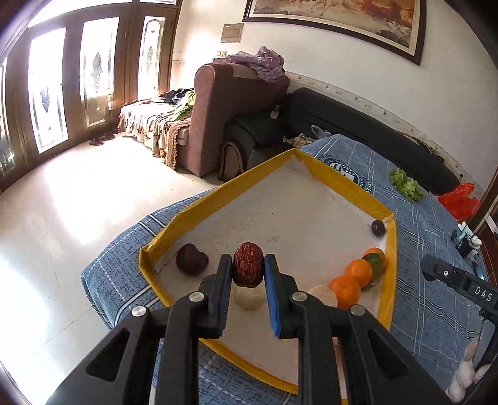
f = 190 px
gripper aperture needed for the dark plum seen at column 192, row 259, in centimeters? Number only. 2.9
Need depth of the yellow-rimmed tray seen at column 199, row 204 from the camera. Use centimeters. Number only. 18.3
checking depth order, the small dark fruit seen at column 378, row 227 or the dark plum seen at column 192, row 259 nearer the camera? dark plum
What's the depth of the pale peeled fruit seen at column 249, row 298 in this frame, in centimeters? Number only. 14.1
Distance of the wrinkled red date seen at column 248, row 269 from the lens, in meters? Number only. 0.105
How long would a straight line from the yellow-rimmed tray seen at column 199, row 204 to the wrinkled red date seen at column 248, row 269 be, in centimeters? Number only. 9.9
